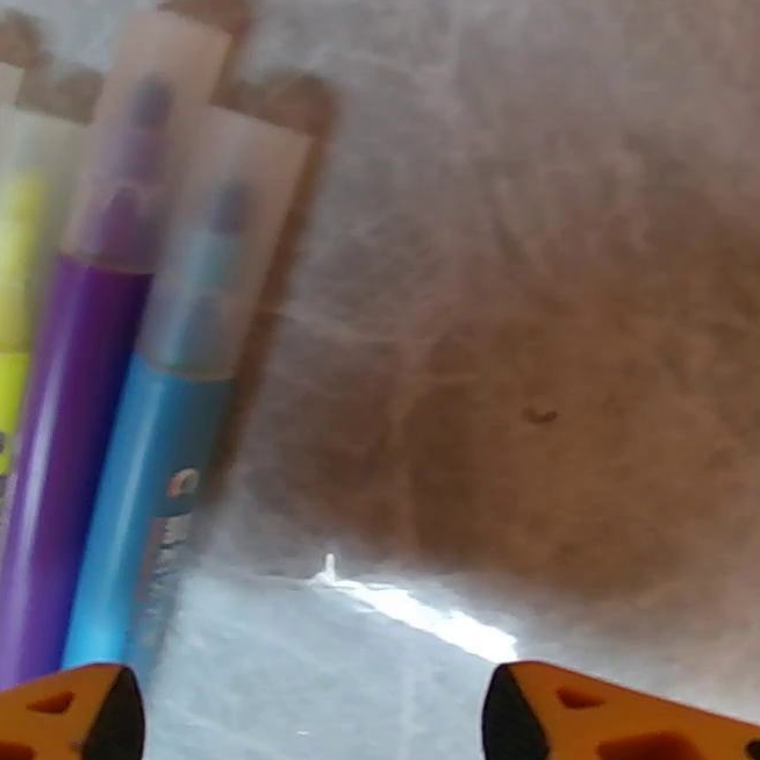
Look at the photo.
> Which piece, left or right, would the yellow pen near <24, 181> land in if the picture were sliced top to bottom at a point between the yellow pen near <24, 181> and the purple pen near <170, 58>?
Left
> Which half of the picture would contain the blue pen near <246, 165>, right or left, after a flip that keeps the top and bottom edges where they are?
Right
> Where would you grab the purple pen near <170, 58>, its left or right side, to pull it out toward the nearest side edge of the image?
Left
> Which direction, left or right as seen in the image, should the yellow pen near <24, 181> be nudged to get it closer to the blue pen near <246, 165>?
Right
